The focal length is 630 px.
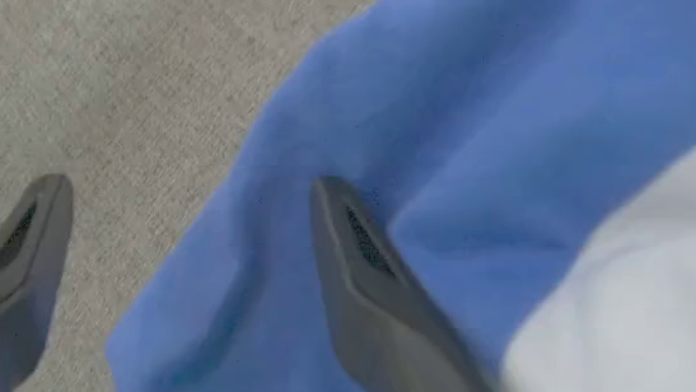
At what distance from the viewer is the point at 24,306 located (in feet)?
0.253

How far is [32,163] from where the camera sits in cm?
16.1

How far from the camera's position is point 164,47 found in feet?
0.538

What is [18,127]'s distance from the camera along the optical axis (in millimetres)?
166

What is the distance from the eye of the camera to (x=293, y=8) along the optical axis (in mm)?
161

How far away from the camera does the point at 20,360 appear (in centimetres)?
7.7

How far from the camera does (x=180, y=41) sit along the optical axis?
16.4cm

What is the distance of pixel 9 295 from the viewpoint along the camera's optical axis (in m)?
0.076

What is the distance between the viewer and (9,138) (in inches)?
6.51

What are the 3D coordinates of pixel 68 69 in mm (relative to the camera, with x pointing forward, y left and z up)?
(168, 80, 36)

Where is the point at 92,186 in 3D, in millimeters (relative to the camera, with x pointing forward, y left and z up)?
(157, 66, 2)
